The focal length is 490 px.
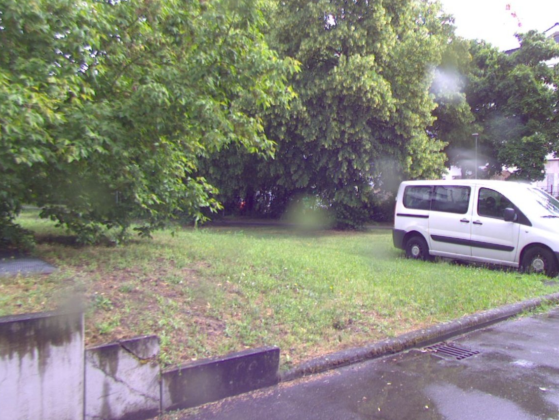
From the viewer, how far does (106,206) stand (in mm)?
7242

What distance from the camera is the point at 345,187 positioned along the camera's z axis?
19.0m

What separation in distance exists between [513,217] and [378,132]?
10.1 metres

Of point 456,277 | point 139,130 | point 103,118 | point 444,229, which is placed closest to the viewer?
point 103,118

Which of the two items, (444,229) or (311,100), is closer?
(444,229)

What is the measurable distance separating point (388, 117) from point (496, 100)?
453 inches

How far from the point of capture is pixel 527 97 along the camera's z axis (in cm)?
2324

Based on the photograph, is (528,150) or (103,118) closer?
(103,118)

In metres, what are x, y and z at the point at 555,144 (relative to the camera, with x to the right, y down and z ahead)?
(13.41, -3.04, 22.70)

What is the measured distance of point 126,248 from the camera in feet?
23.0

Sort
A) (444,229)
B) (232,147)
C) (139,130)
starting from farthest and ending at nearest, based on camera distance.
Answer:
(232,147) > (444,229) > (139,130)

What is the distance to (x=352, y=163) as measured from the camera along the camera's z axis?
1798 centimetres

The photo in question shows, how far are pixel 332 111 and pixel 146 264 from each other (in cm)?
1311

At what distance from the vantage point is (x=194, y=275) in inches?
226

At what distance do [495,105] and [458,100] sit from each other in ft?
17.2

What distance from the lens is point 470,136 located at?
80.9ft

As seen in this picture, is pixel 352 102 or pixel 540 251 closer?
pixel 540 251

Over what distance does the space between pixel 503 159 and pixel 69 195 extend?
22.1 metres

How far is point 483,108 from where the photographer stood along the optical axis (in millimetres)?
26180

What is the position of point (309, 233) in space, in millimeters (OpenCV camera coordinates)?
(1186, 851, 18717)

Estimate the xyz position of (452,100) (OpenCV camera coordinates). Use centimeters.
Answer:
(866, -526, 2376)

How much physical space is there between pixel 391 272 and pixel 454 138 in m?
18.5

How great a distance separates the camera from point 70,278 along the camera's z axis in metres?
4.57
